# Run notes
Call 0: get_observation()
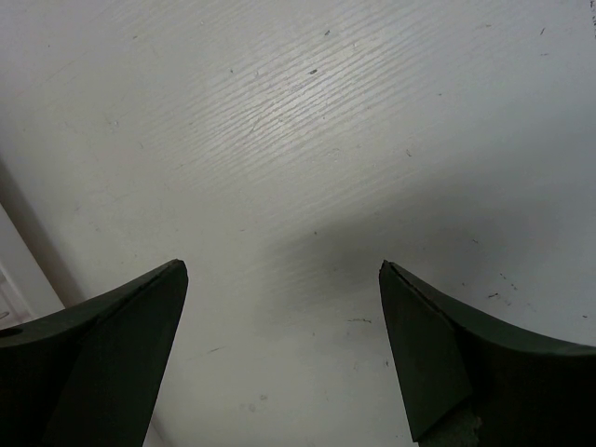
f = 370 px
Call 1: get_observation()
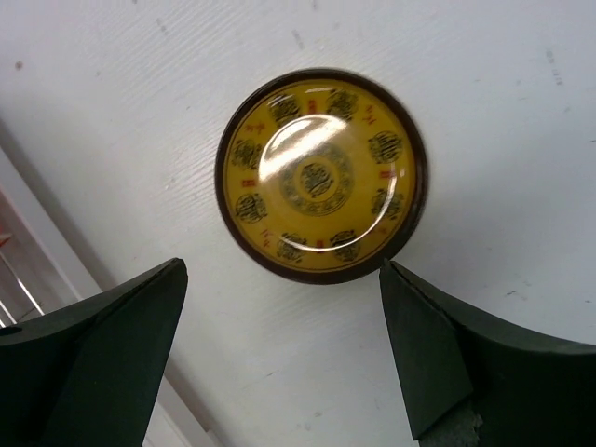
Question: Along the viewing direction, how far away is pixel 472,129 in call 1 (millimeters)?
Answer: 251mm, roughly.

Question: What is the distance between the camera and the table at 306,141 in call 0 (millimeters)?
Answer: Estimated at 224mm.

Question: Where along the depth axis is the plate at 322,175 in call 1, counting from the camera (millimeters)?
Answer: About 268mm from the camera.

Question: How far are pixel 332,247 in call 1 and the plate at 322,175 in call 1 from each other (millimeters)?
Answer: approx 54mm

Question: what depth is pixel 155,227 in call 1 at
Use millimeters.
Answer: 297mm or so.

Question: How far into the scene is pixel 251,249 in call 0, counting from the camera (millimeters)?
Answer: I'd say 250mm.

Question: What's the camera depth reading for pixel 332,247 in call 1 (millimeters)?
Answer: 274mm, roughly.

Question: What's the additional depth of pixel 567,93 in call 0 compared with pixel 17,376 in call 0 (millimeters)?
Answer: Just about 129mm.

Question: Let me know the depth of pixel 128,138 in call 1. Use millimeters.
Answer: Maybe 289mm.

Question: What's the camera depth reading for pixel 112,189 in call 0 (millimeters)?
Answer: 263mm from the camera.

